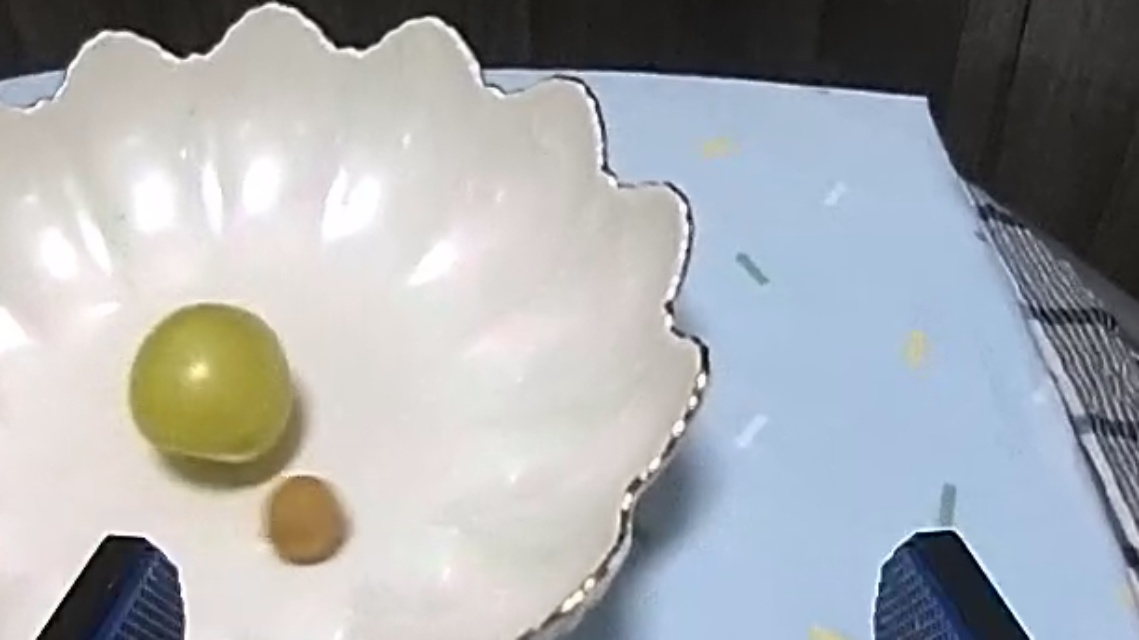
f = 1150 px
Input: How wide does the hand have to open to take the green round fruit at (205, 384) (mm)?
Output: The real width of the green round fruit at (205, 384) is roughly 47 millimeters.
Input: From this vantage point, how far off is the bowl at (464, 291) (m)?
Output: The bowl at (464, 291) sits 0.375 meters from the camera.
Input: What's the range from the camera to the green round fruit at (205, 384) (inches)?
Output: The camera sees the green round fruit at (205, 384) at a depth of 12.2 inches.
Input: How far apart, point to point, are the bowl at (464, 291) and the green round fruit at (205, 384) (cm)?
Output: The estimated distance from the green round fruit at (205, 384) to the bowl at (464, 291) is 9.8 centimeters.
